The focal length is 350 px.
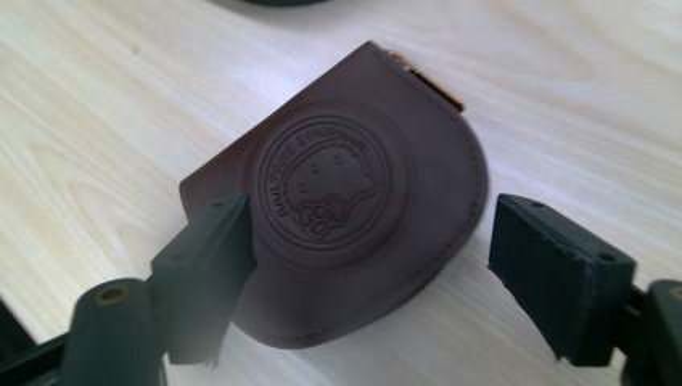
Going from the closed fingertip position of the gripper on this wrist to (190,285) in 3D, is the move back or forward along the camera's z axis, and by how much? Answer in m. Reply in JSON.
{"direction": "back", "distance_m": 0.047}

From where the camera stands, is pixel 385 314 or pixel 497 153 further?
pixel 497 153

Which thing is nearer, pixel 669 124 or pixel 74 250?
pixel 669 124

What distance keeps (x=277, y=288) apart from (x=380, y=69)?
87 mm

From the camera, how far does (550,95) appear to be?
136 millimetres

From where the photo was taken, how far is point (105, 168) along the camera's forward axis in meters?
0.185

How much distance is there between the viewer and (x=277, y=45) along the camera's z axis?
17.0 centimetres

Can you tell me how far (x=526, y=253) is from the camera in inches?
3.22

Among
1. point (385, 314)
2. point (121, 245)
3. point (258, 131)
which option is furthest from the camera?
point (121, 245)

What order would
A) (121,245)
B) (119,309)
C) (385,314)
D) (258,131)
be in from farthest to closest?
(121,245) > (258,131) > (385,314) > (119,309)

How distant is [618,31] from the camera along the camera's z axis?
13.4cm

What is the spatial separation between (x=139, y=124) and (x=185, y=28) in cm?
5.7

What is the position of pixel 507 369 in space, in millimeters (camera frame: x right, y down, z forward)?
(60, 64, 126)

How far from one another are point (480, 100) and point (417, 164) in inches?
1.92

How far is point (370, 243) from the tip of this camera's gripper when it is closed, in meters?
0.012

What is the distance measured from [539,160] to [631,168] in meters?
0.030

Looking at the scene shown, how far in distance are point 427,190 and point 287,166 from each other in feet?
0.167

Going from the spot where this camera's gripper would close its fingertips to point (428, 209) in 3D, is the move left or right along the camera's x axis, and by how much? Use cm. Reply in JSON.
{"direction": "right", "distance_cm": 2.0}

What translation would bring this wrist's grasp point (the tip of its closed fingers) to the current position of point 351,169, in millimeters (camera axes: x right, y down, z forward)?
(-5, -15, 11)

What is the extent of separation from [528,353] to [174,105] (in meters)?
0.193

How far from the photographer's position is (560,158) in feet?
0.434

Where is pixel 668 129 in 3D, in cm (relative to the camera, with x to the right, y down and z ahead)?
(11.8, -2.3, 12.5)

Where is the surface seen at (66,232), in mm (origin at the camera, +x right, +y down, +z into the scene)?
(-145, 21, 184)

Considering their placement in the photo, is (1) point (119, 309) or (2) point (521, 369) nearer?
(1) point (119, 309)

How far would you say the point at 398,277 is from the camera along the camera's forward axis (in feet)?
0.373

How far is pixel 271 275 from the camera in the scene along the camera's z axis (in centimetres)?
12.3

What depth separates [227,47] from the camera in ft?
0.583
